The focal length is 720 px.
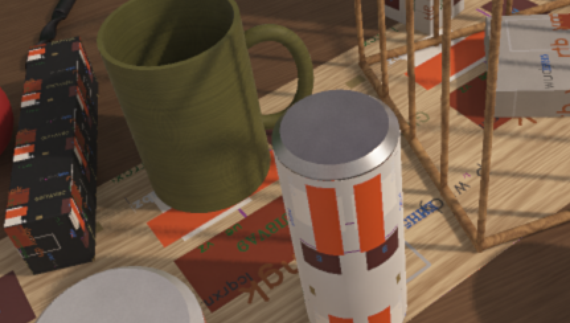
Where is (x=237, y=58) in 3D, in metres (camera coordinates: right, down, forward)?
(-0.026, -0.057, 0.398)

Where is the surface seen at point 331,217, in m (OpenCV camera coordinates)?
(0.019, 0.023, 0.298)

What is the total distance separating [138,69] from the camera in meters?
0.376

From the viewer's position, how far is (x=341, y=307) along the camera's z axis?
345 millimetres

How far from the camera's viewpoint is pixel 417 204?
1.427 feet

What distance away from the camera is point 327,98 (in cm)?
30.9

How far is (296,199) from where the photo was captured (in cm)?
30.0

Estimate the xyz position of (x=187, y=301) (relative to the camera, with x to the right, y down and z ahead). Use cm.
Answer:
(-3.5, 5.0, 26.2)

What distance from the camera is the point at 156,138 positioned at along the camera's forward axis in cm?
41.2

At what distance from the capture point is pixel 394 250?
329mm

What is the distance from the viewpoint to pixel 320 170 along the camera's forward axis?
282 millimetres

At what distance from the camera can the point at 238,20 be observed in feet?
1.296
